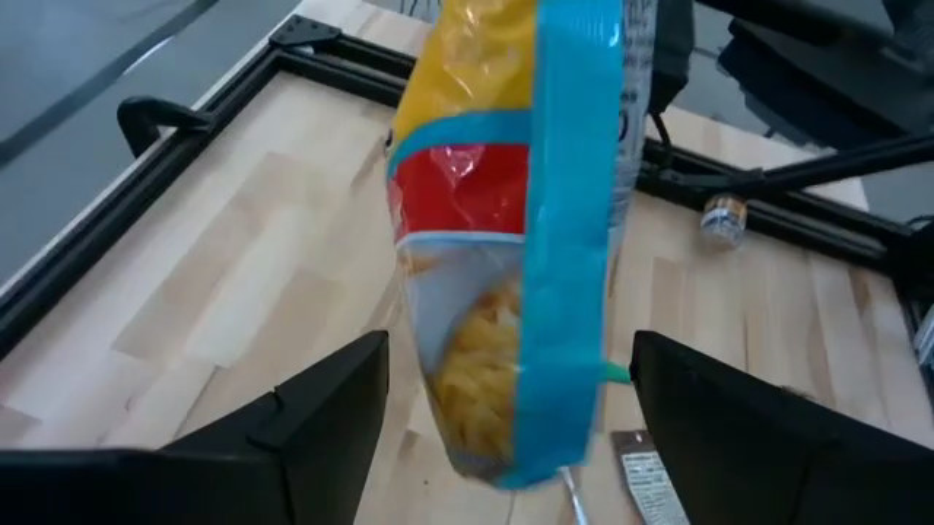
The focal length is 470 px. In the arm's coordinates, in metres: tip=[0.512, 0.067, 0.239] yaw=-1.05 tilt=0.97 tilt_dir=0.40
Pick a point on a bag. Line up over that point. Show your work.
Bag: at (510, 250)
Where the gripper would land: (514, 349)
Gap right in the picture: about -0.010 m
Gap up in the picture: about -0.002 m
Picture right, in the arm's axes = (cos(yaw), sin(yaw)) = (cos(-1.05), sin(-1.05)) = (0.498, -0.867)
Picture up, in the arm's axes = (-sin(yaw), cos(yaw)) = (0.867, 0.498)
Move = gap right * picture right + gap up * picture up = -0.010 * (0.498, -0.867) + (-0.002) * (0.867, 0.498) = (-0.007, 0.008) m
Goal = tip + move = (0.512, 0.067) + (-0.007, 0.008) = (0.505, 0.075) m
Length of the move = sqrt((-0.007)^2 + 0.008^2) = 0.011 m
Lined up before moving (within 0.02 m)? 0.011 < 0.02, so yes
